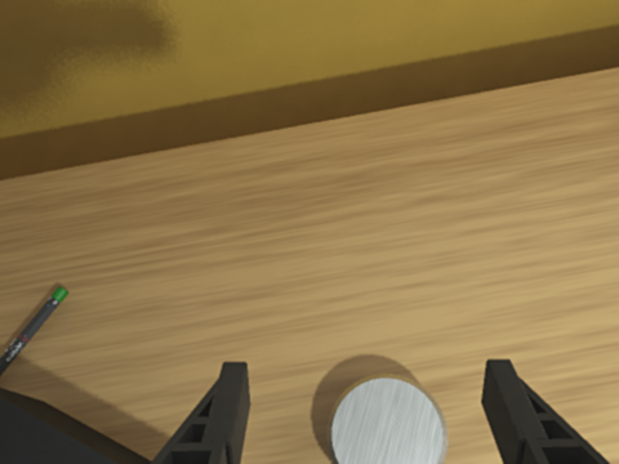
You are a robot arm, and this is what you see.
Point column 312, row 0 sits 65.3 cm from the camera.
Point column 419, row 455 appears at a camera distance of 39.5 cm.
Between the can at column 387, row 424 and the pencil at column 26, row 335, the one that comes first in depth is the can.
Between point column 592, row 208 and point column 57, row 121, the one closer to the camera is point column 592, row 208.
